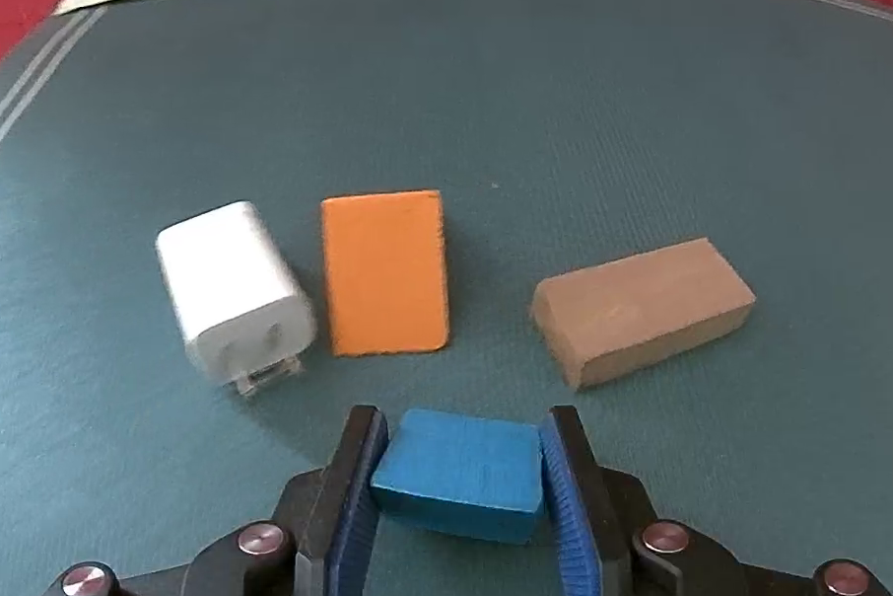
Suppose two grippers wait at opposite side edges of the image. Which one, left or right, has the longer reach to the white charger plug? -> right
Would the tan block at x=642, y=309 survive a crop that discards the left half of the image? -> yes
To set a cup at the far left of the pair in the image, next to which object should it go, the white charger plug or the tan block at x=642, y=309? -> the white charger plug
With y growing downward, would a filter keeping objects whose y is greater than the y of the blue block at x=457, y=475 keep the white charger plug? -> no
